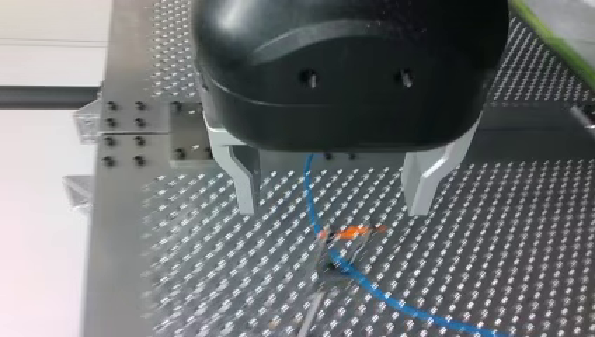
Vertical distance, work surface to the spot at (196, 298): 0 cm
